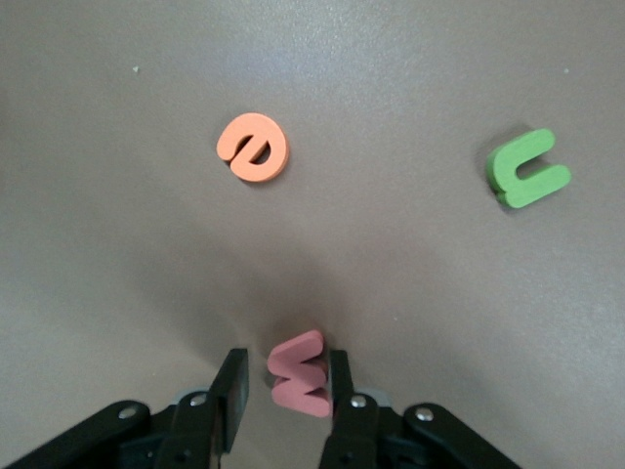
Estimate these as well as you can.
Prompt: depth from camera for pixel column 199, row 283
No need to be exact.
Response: 6in from the camera.

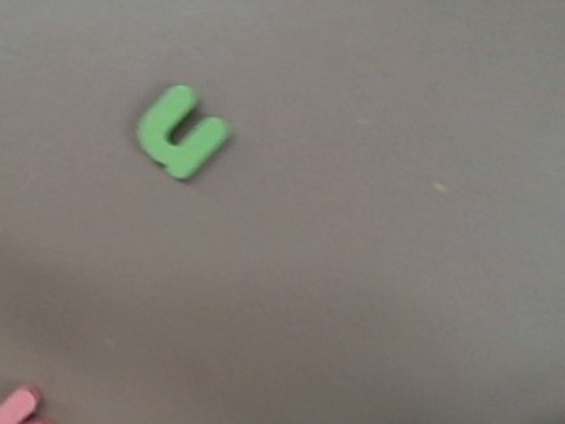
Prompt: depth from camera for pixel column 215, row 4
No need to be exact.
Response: 10in from the camera.

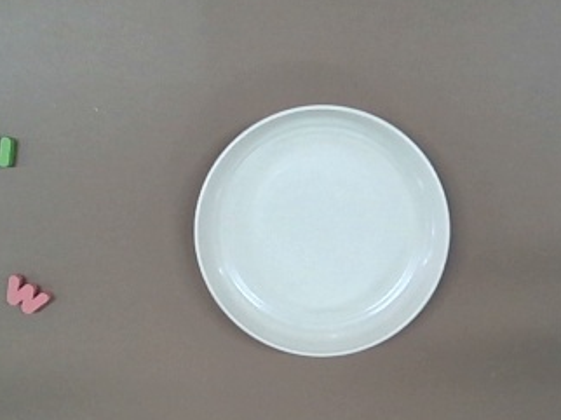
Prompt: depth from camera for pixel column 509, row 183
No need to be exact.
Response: 21in from the camera.

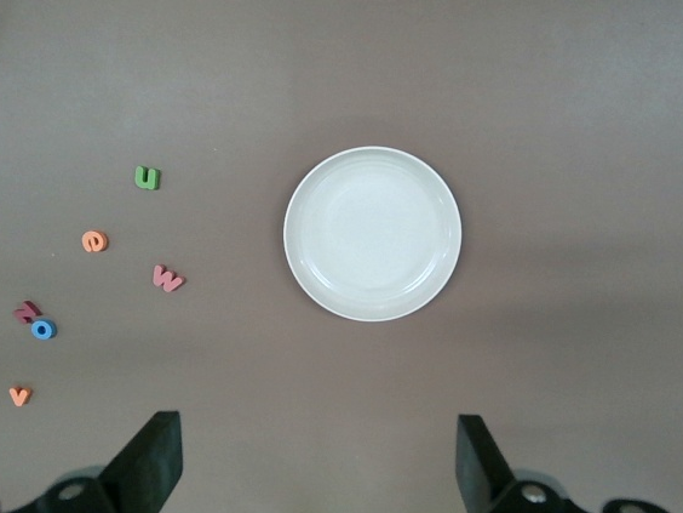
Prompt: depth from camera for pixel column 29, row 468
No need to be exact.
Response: 25in from the camera.

